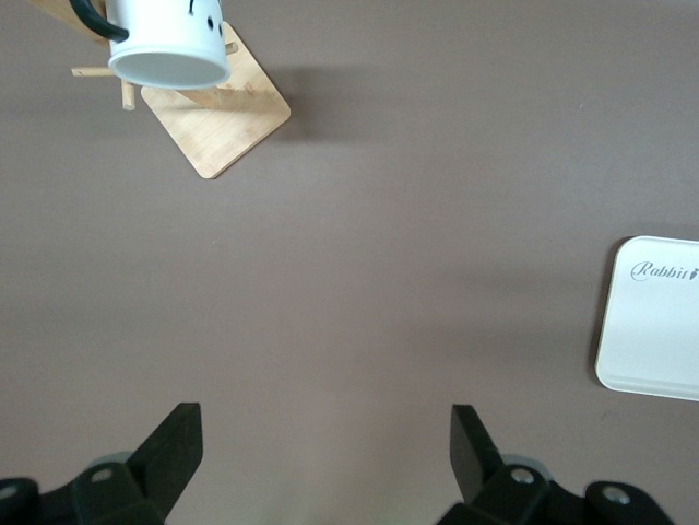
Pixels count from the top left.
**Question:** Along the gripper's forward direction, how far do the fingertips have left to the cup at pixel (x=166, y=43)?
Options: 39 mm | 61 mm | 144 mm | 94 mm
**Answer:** 144 mm

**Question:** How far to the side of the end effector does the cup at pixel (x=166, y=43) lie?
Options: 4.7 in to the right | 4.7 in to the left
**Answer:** 4.7 in to the left

